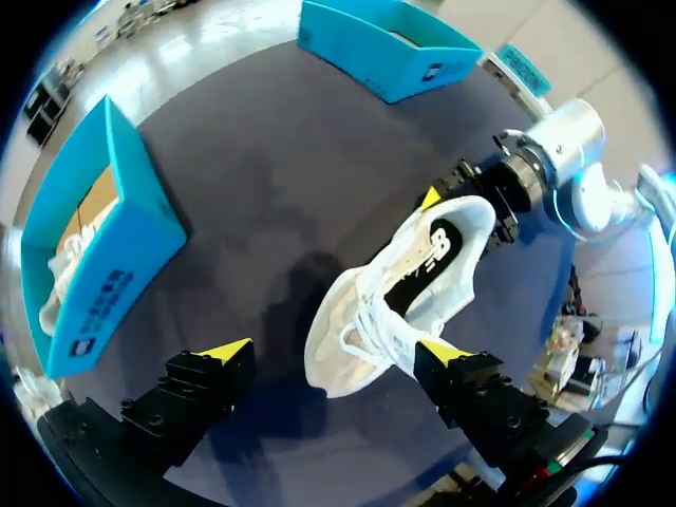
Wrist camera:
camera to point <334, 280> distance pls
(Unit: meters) 0.282 meters
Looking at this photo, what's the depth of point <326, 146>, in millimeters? 309 millimeters
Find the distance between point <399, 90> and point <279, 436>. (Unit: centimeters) 59.6 centimeters
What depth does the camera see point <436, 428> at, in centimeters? 27.0 centimeters
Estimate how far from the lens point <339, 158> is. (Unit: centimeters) 30.8 centimeters
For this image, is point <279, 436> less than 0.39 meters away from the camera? yes
